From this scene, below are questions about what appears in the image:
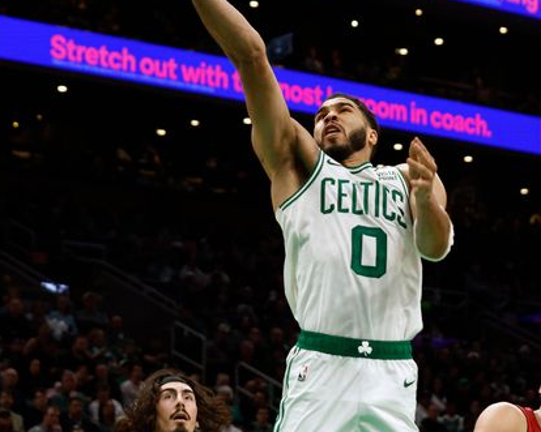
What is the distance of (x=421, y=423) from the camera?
20.9 metres

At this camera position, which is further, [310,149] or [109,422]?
[109,422]

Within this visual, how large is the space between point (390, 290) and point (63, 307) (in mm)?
15168

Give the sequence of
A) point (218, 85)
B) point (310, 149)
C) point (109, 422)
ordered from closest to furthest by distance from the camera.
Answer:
point (310, 149), point (109, 422), point (218, 85)

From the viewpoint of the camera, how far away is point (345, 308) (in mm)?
6169

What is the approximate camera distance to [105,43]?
25.5 metres

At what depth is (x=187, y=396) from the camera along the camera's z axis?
292 inches

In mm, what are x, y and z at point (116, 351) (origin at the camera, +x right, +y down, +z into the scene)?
(-2087, 1850, 20705)

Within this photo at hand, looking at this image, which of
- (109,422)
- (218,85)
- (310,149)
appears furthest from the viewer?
(218,85)

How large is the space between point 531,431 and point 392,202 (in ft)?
4.10

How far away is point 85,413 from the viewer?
1728cm

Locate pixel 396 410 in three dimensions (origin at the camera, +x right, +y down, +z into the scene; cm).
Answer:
(51, 79, 613)

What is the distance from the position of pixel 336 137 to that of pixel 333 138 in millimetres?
13

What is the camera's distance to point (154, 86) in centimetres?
2571

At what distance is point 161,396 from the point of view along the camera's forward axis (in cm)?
741

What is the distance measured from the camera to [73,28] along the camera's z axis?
1005 inches

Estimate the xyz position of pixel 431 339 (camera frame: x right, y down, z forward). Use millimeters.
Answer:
(2781, 2141, 25964)

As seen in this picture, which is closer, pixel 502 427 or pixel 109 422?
pixel 502 427

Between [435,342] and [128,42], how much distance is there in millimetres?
7344

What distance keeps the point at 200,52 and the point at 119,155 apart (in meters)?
3.77

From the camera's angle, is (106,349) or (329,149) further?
(106,349)

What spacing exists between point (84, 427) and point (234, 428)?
212 cm

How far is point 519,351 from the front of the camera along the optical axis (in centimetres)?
2734
